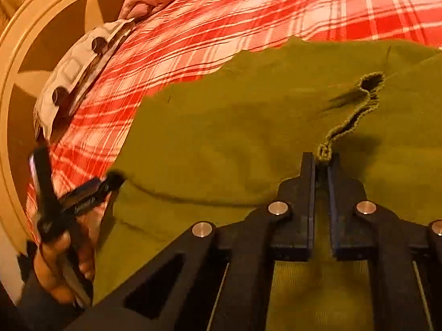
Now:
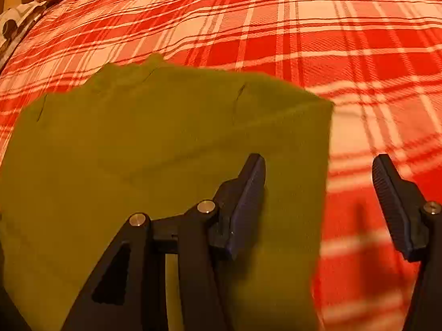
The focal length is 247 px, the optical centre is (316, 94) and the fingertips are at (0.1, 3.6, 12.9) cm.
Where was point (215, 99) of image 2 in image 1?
[368, 60]
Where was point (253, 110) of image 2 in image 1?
[399, 63]
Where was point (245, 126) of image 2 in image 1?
[395, 75]
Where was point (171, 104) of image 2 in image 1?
[328, 69]
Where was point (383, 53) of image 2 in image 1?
out of view
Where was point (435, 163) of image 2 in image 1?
out of view
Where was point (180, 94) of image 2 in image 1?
[334, 61]
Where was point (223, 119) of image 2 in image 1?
[379, 73]
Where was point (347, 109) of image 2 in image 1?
out of view
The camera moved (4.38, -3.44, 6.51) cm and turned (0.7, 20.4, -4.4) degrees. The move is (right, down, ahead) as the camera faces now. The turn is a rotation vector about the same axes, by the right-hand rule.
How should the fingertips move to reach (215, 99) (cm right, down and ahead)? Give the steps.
In image 1: (368, 60)
Lens distortion: too large to triangulate
Depth: about 18.1 cm
Right of the camera: about -7.9 cm
Down from the camera: about 0.3 cm
Offset = (right, down, depth) - fingertips = (-7.9, 0.3, 18.1) - (0.1, 3.6, 12.9) = (-8.0, -3.3, 5.2) cm
Would closing now pinch that exact spot? no
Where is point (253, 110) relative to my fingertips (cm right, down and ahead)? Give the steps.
In image 1: (399, 63)
Lens distortion: too large to triangulate
Depth: about 17.2 cm
Right of the camera = (x - centre x) * depth / focal length = (253 - 316) * 17.2 / 247 = -4.4 cm
Down from the camera = (y - centre y) * depth / focal length = (110 - 94) * 17.2 / 247 = 1.1 cm
Offset = (right, down, depth) - fingertips = (-4.4, 1.1, 17.2) - (0.1, 3.6, 12.9) = (-4.5, -2.5, 4.3) cm
Would closing now pinch that exact spot? no
